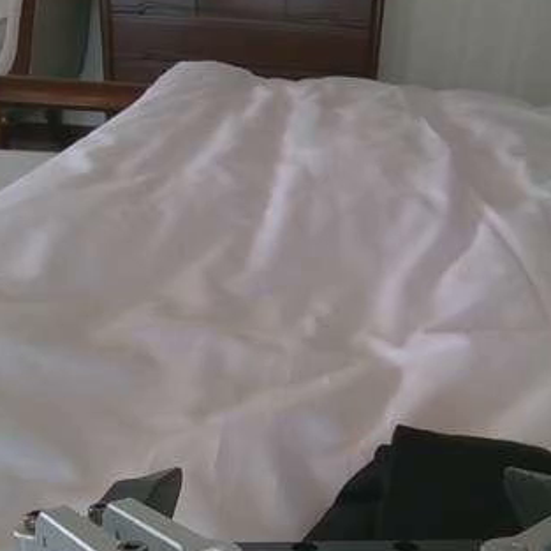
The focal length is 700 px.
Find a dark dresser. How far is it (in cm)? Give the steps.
Position in the image: (279, 18)
Endpoints: (103, 16), (381, 22)
Apparent size = sqrt((381 - 103)**2 + (22 - 16)**2) = 278 px
True size ~ 112.3 cm
Distance = focal length * true size / apparent size = 700 * 112.3 / 278 = 282.8 cm
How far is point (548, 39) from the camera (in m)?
3.253
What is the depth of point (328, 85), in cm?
136.9
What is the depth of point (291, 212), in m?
0.645
